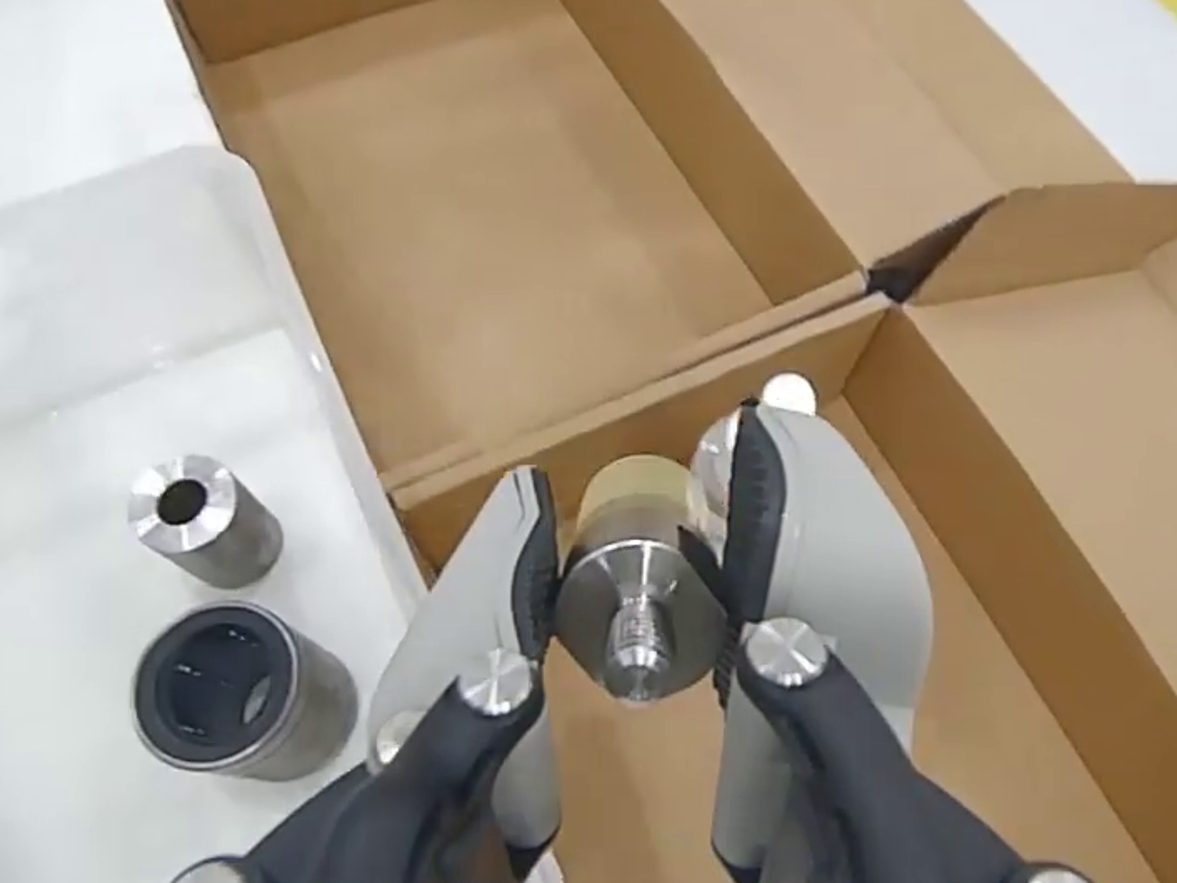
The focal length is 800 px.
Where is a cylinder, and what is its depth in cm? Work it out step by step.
Position in the image: (189, 507)
Endpoints: (137, 476), (273, 561)
Size in the image = sqrt((273 - 137)^2 + (561 - 476)^2) = 160 px
Physical size ≈ 5.8 cm
Depth = focal length * physical size / size in the image = 800 * 5.8 / 160 = 29.0 cm
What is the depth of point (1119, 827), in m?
0.315
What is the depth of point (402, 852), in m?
0.071
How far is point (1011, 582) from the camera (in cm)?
32.5
